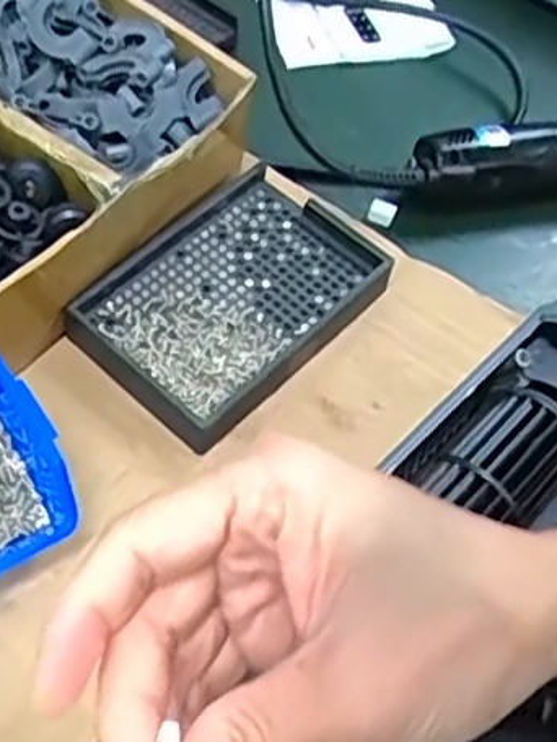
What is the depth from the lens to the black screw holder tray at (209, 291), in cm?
44.2
